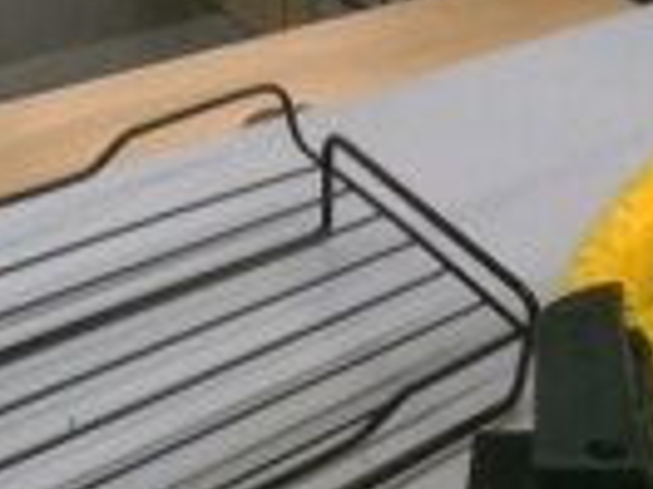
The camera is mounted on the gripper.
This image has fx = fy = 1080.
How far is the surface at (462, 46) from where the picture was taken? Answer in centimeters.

About 56.7 centimeters.

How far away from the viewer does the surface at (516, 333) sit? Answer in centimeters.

About 36.6 centimeters.

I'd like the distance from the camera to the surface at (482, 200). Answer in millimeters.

About 433 millimeters.

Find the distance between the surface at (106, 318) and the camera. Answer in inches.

About 14.7 inches.

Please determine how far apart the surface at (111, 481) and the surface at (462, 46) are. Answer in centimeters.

About 32.9 centimeters.

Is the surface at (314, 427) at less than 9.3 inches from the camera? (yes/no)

No.

